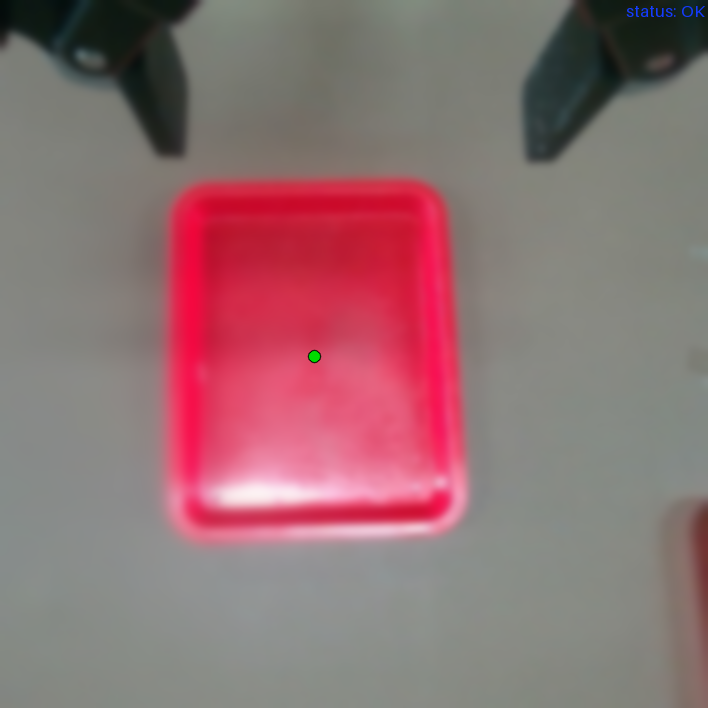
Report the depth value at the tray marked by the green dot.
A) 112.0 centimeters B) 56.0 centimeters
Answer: B
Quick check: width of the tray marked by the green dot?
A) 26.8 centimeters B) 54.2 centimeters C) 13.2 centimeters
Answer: A
